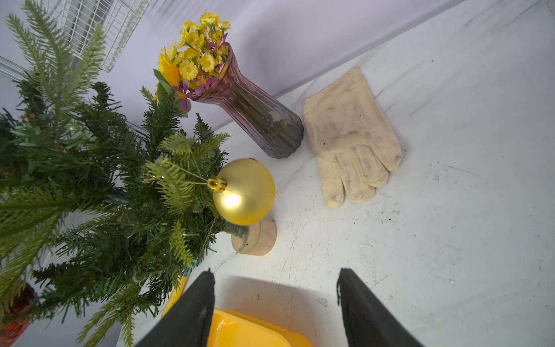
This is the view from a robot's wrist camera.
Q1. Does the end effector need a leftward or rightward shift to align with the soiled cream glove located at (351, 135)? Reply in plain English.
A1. The soiled cream glove located at (351, 135) lies to the gripper's right.

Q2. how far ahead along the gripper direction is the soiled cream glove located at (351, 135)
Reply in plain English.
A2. Along the tool axis, the soiled cream glove located at (351, 135) sits beyond the tool tip by 0.270 m.

